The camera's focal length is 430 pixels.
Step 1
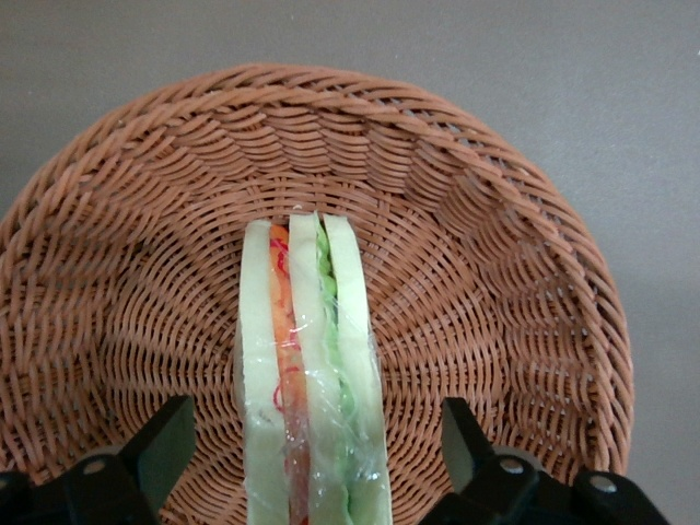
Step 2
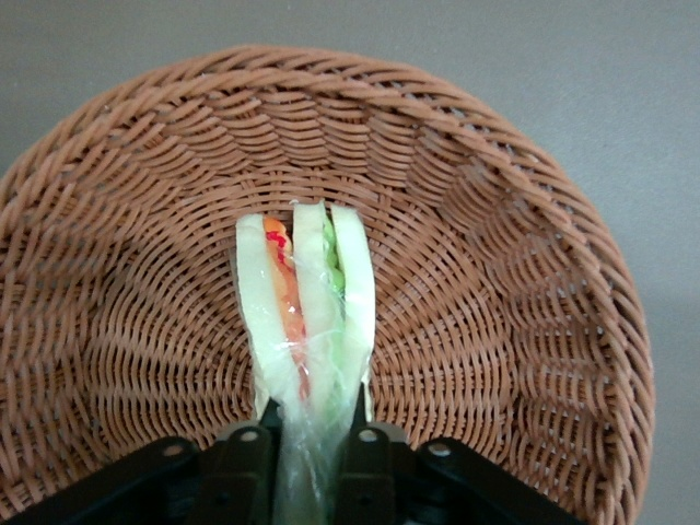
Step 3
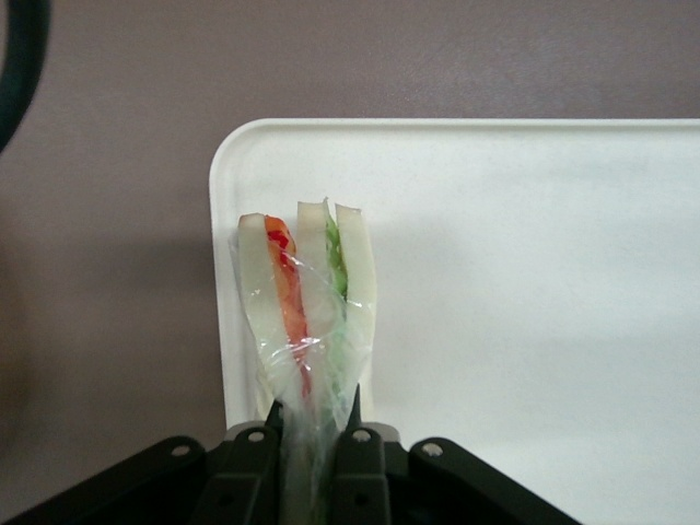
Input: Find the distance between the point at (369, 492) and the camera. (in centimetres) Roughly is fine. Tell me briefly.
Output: Depth: 9 centimetres.
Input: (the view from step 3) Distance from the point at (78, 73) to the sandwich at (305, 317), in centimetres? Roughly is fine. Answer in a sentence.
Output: I'd say 20 centimetres.
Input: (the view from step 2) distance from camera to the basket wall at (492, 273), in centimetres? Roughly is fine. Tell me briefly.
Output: Maybe 20 centimetres.
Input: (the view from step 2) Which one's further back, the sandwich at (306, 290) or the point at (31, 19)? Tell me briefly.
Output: the point at (31, 19)
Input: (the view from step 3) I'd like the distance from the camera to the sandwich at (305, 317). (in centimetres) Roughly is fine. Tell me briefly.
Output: 15 centimetres, roughly.
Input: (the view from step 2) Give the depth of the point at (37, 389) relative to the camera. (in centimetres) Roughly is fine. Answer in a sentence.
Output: I'd say 20 centimetres.
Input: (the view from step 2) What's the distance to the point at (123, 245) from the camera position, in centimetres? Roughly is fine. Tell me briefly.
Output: 21 centimetres or so.
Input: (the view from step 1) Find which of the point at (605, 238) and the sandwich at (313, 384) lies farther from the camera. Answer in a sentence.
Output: I think the point at (605, 238).
